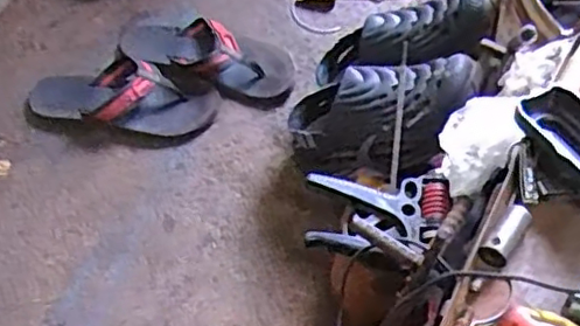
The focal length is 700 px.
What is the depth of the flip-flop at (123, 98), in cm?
97.5
